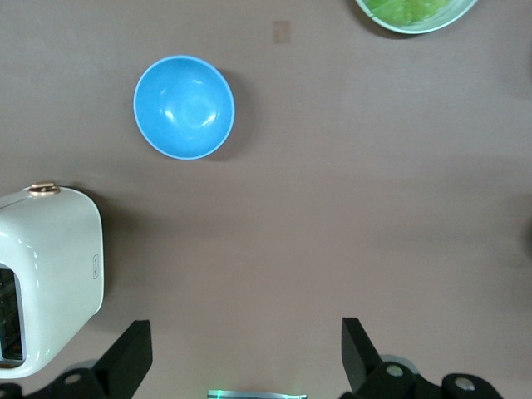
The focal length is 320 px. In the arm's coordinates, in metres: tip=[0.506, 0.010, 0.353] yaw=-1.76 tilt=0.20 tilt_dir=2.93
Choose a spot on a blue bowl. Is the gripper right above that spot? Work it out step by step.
Blue bowl: at (184, 103)
Spot straight below the gripper: (262, 177)
Offset right in the image ≈ -0.113 m
Offset up in the image ≈ 0.114 m
Image right, in the arm's axes = (cos(yaw), sin(yaw)) = (cos(-1.76), sin(-1.76)) = (-0.188, -0.982)
Image up, in the arm's axes = (-sin(yaw), cos(yaw)) = (0.982, -0.188)
Move = offset right × image right + offset up × image up = -0.113 × (-0.188, -0.982) + 0.114 × (0.982, -0.188) = (0.133, 0.090) m
Goal = tip + move = (0.506, 0.010) + (0.133, 0.090) = (0.639, 0.100) m
Length of the move = √(0.133² + 0.090²) = 0.161 m
Lined up (within 0.02 m)? 0.161 ≥ 0.02, so no
